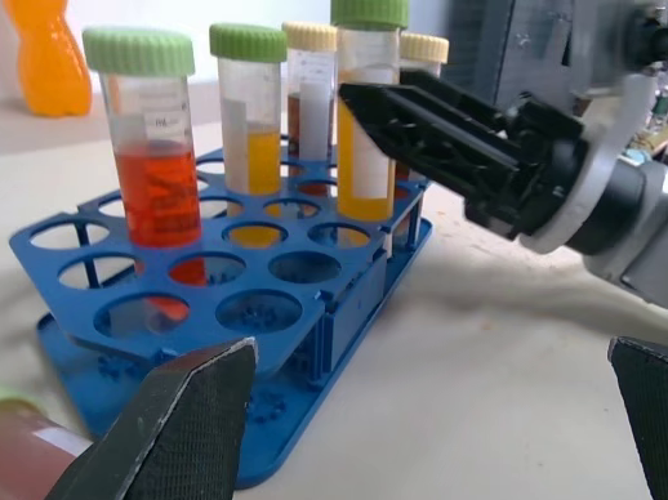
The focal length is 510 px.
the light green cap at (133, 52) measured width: 1.5 centimetres
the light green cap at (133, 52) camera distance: 16.2 centimetres
